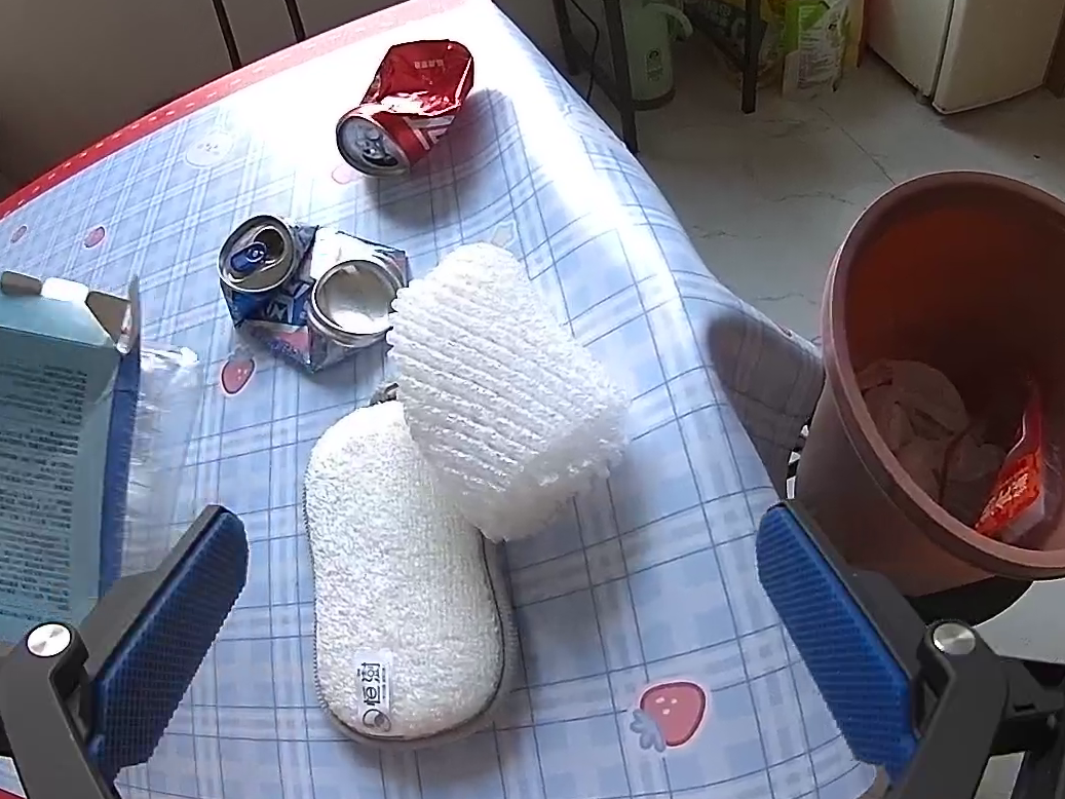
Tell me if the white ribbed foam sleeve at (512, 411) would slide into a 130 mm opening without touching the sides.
yes
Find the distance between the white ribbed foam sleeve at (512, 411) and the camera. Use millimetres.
221
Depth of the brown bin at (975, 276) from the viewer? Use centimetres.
36.3
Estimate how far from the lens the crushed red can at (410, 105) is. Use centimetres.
39.5
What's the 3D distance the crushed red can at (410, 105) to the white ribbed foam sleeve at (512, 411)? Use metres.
0.254
